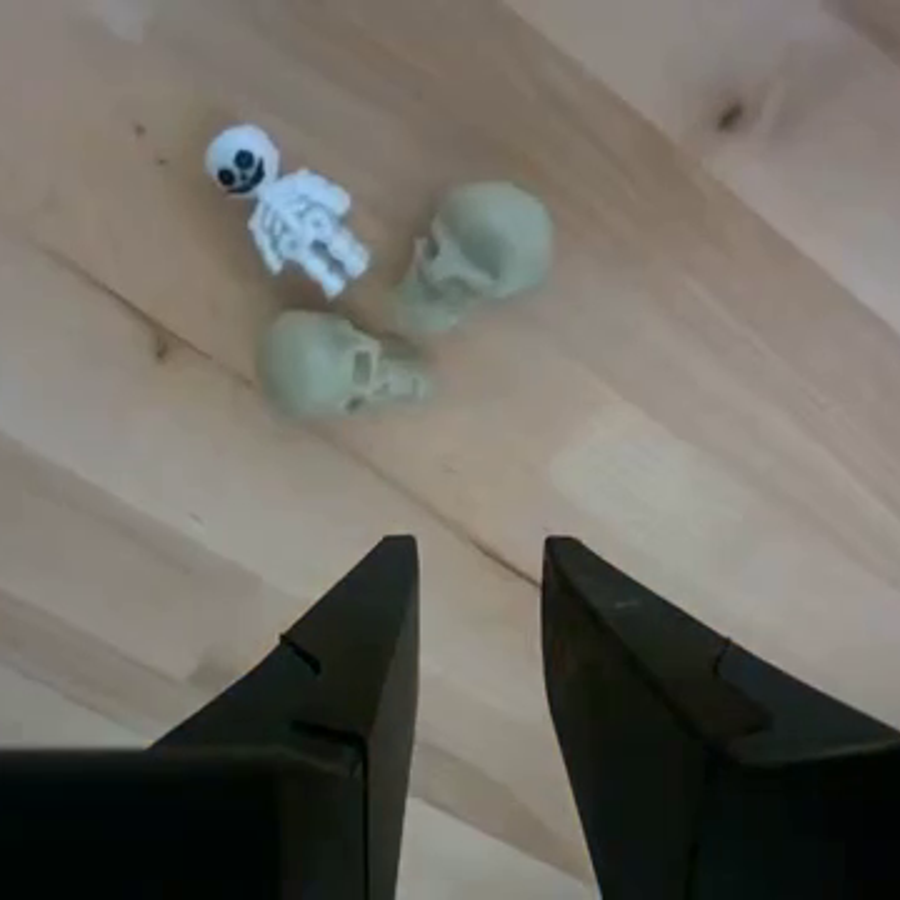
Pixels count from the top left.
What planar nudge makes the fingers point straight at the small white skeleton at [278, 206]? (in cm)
left 3.6cm, then up 4.5cm
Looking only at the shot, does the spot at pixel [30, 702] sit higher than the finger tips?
no
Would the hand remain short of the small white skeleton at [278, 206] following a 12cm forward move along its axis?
no
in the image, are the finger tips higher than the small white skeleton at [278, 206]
no
